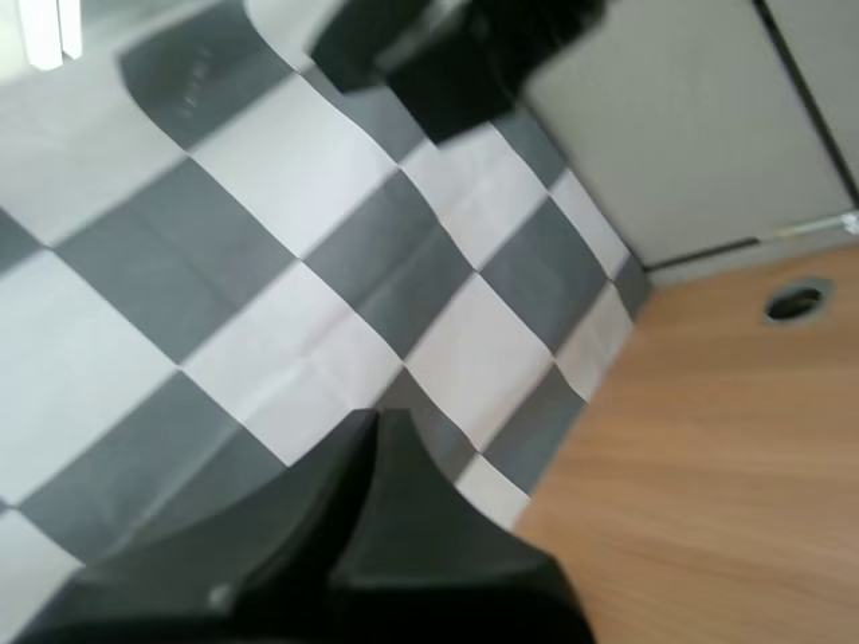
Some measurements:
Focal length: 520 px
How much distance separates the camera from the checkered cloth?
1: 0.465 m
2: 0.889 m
1

